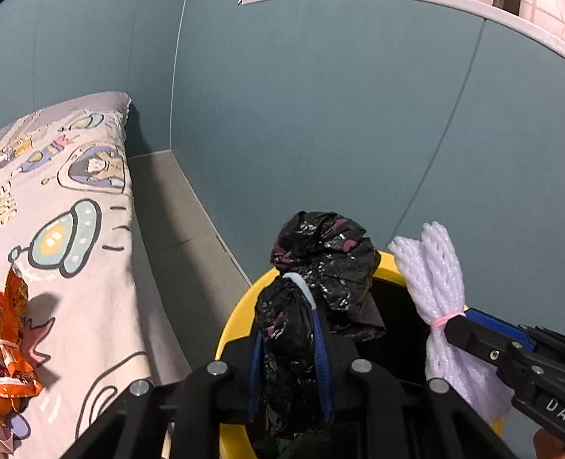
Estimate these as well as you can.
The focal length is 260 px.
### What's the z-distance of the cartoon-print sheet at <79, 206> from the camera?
316 mm

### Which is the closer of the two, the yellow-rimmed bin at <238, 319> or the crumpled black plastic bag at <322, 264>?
the crumpled black plastic bag

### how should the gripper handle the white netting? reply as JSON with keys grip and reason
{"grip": "gentle pinch around the bunched middle", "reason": "it looks soft and light, so it should squash easily and need little force"}

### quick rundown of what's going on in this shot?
A black gripper is in front of a yellow-rimmed bin with a crumpled black plastic bag at its fingers, and a second gripper on the right has some white foam netting. A surface with a cartoon-print sheet is on the left, with a crumpled orange piece on it. Blue-grey panels fill the background.

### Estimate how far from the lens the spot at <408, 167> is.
313 mm

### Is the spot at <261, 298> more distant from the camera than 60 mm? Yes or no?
yes

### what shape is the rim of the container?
It's curved, like a circle or oval.

